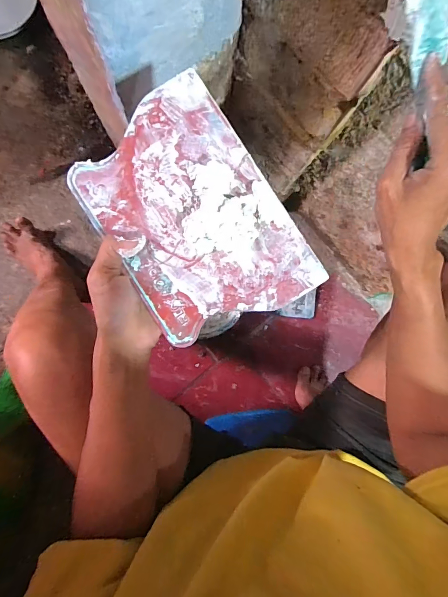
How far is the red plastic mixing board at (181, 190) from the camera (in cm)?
28.4
